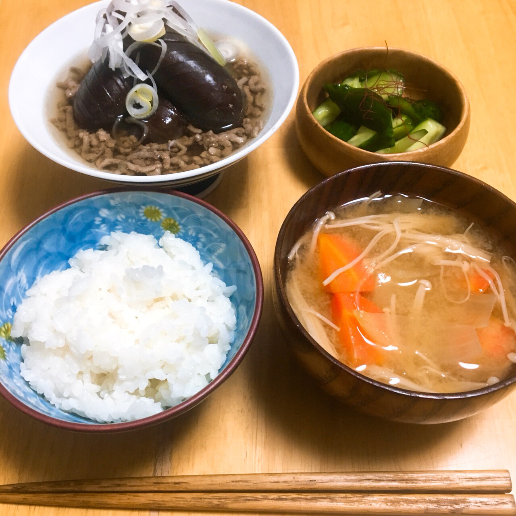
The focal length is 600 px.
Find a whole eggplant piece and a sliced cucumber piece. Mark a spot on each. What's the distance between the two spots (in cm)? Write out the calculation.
Whole eggplant piece: at (195, 83), depth ≈ 31.9 cm
Sliced cucumber piece: at (404, 143), depth ≈ 33.8 cm
Difference across the image ≈ 11.8 cm
Depth difference = 33.8 − 31.9 = 1.9 cm
Total distance = √(difference across the image² + depth difference²) = √(11.8² + 1.9²) = 12.0 cm
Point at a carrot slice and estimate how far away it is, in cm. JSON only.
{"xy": [352, 329], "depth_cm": 26.7}
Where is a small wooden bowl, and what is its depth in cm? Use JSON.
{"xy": [416, 87], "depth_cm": 36.0}
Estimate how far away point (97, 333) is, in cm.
26.5
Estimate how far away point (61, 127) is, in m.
0.327
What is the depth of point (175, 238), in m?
0.303
